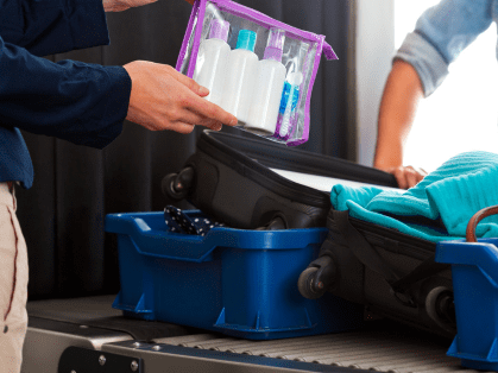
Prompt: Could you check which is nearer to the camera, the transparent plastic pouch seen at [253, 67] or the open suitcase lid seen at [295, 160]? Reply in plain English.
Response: The transparent plastic pouch, I think.

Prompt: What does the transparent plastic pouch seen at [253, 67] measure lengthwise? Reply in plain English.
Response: close to 0.22 metres

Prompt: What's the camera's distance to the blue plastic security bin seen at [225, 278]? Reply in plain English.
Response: 1.68 metres from the camera.

